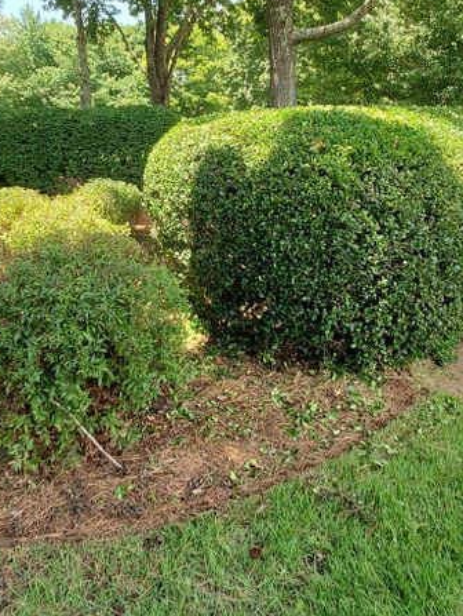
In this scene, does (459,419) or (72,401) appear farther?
(459,419)

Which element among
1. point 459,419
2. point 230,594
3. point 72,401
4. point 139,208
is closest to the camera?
point 230,594

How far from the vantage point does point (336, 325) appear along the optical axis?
3.42 metres

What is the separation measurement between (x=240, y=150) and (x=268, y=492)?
6.73ft

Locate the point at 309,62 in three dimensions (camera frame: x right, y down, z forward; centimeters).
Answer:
(218, -692, 1358)

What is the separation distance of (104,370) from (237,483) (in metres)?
0.82

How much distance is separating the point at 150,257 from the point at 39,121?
6.98 meters

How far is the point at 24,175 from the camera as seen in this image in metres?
8.94

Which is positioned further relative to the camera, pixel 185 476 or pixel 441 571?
pixel 185 476

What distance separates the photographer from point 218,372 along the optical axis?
3.67 m

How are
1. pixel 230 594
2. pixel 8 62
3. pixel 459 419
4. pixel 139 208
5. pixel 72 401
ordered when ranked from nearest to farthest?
pixel 230 594, pixel 72 401, pixel 459 419, pixel 139 208, pixel 8 62

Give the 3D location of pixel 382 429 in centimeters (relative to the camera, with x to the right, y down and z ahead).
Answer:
(79, 58, 308)

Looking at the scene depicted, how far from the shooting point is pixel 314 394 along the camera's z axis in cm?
339

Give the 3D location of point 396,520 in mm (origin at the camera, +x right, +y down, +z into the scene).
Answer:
(661, 805, 2452)

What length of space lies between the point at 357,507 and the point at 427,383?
4.12 feet

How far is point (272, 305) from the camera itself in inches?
139

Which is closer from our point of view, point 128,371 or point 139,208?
point 128,371

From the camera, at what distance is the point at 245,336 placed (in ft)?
12.8

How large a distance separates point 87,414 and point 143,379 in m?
0.33

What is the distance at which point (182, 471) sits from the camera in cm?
281

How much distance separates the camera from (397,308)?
3.42 m

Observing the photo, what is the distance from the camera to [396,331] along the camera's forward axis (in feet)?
11.5

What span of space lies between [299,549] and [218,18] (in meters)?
13.8
